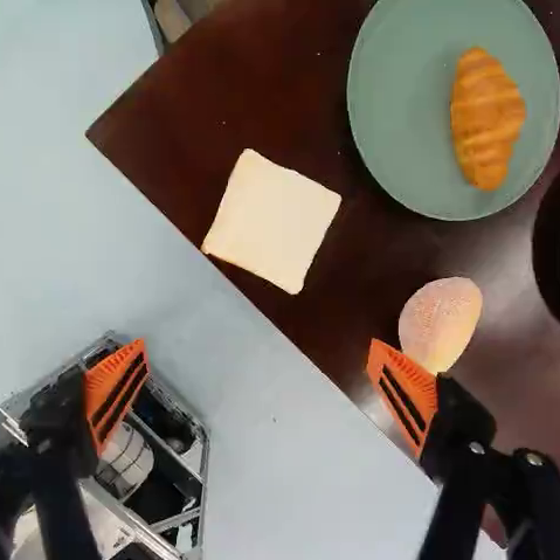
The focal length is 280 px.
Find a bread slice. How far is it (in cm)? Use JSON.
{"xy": [272, 221], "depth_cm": 28.1}
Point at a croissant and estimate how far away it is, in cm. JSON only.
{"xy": [486, 124], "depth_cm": 26.8}
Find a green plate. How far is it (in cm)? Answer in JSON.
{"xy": [398, 139], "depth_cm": 29.5}
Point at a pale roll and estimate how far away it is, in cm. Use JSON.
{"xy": [440, 324], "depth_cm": 27.8}
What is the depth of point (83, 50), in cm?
86.7
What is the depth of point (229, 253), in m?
0.281
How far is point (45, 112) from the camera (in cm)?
88.4
